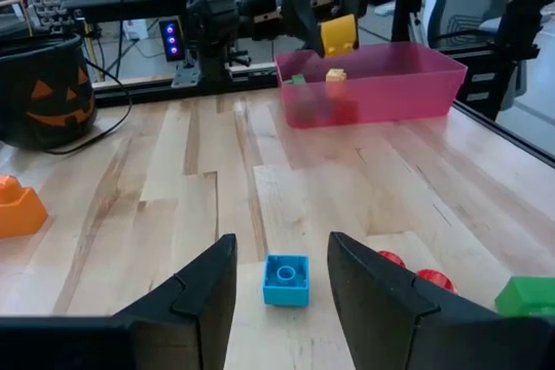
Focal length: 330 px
Relative to the gripper, the small blue brick near 287,266 is on the right.
The small blue brick near 287,266 lies ahead of the gripper tips, along the gripper axis, by 11.4cm.
Aligning the fingers with the small blue brick near 287,266, as seen in the wrist camera, takes a vertical move of 8.2cm down.
